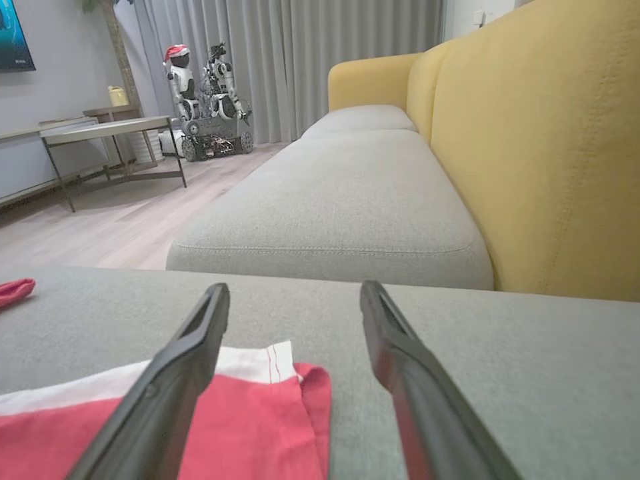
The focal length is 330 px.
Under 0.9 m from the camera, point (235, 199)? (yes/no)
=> yes
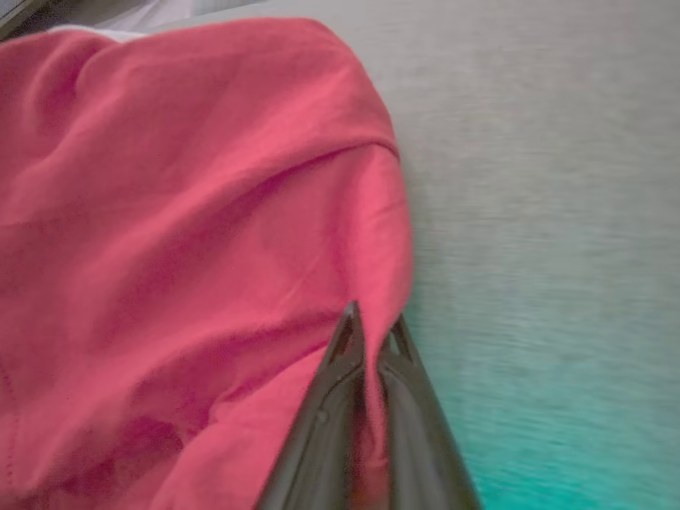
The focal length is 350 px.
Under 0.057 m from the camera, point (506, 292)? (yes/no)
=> no
